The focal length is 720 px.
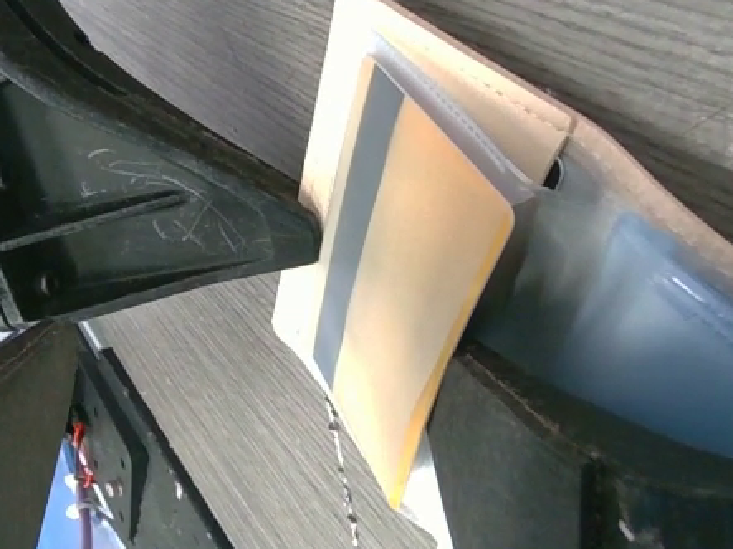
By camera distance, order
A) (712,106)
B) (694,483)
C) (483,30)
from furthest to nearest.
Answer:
(483,30) > (712,106) > (694,483)

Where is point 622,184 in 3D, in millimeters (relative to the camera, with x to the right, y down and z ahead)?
(38, -14, 113)

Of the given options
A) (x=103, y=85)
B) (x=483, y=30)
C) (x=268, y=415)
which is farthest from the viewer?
(x=268, y=415)

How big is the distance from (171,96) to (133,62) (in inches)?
1.37

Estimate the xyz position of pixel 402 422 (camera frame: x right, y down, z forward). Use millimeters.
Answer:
(7, 31, 154)

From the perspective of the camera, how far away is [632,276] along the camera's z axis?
0.375 feet

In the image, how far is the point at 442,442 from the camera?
137 mm

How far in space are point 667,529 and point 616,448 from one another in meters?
0.020

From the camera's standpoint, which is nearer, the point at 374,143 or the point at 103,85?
the point at 374,143

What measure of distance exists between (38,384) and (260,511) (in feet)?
0.490

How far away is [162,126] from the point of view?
16.7 cm

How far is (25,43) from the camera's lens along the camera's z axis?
152 mm

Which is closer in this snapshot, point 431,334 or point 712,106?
point 712,106

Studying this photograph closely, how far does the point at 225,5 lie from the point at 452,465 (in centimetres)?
14.6

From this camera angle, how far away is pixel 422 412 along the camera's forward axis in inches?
5.75

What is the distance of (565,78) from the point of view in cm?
12.4

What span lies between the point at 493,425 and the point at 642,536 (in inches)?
1.56

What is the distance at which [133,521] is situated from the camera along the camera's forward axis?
35.8cm

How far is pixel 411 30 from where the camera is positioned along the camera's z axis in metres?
0.136

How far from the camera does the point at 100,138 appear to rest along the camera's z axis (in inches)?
6.37

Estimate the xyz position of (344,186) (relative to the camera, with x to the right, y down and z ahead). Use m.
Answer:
(-0.005, -0.020, 0.159)

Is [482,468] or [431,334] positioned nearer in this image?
[482,468]

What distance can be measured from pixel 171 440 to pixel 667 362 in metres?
0.249
